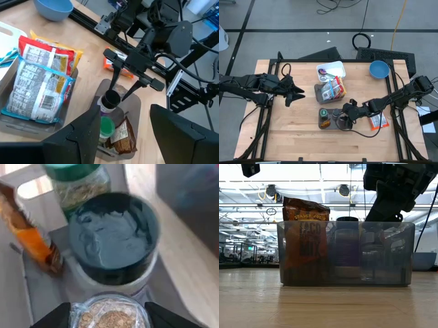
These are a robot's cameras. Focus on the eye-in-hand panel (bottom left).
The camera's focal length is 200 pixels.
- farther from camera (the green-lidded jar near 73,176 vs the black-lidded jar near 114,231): green-lidded jar
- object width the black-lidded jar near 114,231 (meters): 0.042
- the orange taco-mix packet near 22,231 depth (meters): 0.143
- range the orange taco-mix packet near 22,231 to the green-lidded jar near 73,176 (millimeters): 52
